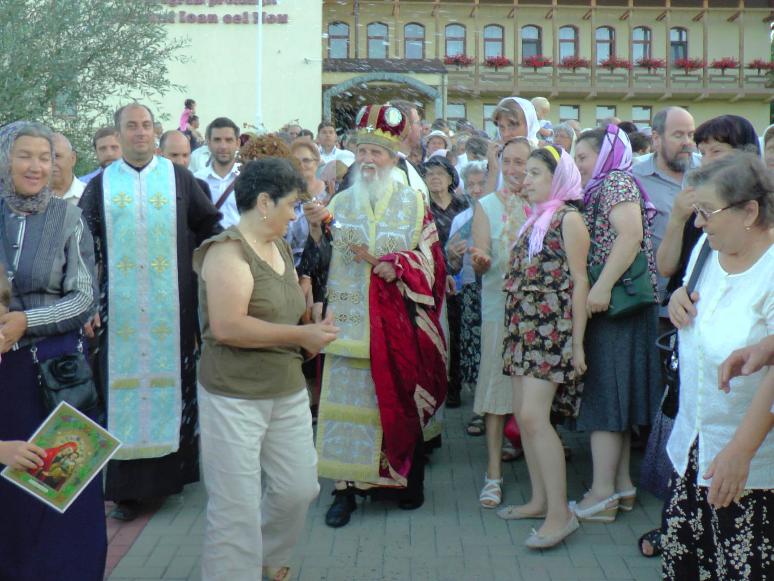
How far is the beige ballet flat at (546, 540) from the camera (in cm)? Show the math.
Edges: (525, 545), (578, 522)
Actual size parallel to the image plane ≈ 23.6 cm
Apparent size = √((578 - 525)² + (545 - 522)²) = 58 px
Focal length ≈ 830 px
Depth = focal length · actual size / apparent size = 830 · 23.6 / 58 = 337.7 cm
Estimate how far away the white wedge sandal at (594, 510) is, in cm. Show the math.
Edges: (569, 507), (619, 498)
Actual size parallel to the image plane ≈ 21.7 cm
Apparent size = √((619 - 569)² + (507 - 498)²) = 51 px
Depth = focal length · actual size / apparent size = 830 · 21.7 / 51 = 353.2 cm
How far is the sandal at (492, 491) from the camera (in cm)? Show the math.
Edges: (485, 475), (485, 508)
Actual size parallel to the image plane ≈ 14.9 cm
Apparent size = 508 - 475 = 33 px
Depth = focal length · actual size / apparent size = 830 · 14.9 / 33 = 374.8 cm
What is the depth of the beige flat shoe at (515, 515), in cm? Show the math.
Edges: (496, 513), (546, 511)
Actual size parallel to the image plane ≈ 21.6 cm
Apparent size = √((546 - 496)² + (513 - 511)²) = 50 px
Depth = focal length · actual size / apparent size = 830 · 21.6 / 50 = 358.6 cm
